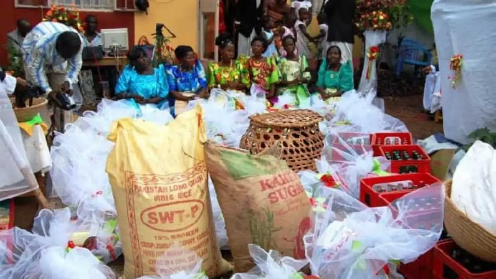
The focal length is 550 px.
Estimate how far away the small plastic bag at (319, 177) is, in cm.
320.5
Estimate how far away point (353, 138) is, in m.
3.973
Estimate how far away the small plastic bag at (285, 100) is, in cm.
573.8
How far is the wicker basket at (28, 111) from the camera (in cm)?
352.0
